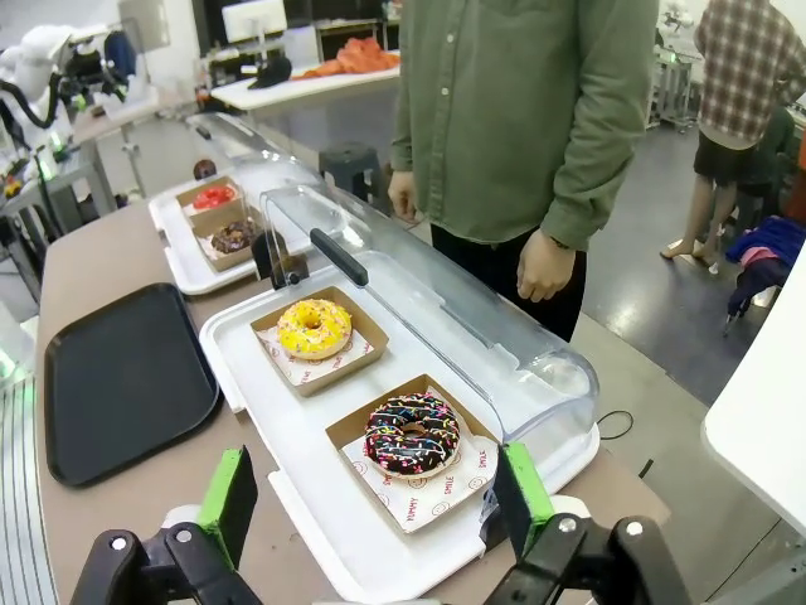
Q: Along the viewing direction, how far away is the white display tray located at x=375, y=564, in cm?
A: Approximately 37.0 centimeters.
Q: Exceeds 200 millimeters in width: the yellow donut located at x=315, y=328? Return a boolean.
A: False
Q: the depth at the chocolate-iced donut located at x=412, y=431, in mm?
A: Depth: 431 millimeters.
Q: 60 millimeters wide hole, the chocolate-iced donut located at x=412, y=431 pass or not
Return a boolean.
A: False
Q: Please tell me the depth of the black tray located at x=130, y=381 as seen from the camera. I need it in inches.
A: 21.6 inches, roughly.
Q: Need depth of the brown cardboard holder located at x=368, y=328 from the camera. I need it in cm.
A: I'd say 57.5 centimeters.
